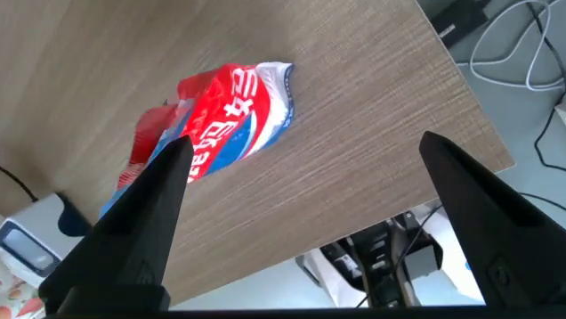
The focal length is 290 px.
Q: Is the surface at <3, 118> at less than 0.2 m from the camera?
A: nope
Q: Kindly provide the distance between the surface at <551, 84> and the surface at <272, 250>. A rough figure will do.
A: approx. 0.99 m
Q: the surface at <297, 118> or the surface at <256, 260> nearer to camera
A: the surface at <297, 118>
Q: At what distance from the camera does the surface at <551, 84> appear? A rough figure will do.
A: approx. 0.83 m
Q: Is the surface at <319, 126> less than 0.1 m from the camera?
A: nope
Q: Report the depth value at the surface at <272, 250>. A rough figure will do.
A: approx. 0.31 m
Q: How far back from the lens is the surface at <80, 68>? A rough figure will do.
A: approx. 0.32 m
